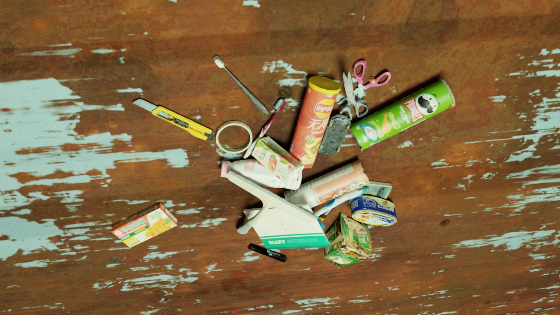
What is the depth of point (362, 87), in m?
0.901
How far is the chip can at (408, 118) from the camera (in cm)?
93.9
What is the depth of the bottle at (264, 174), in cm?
99.3
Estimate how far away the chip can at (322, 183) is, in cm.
104.8
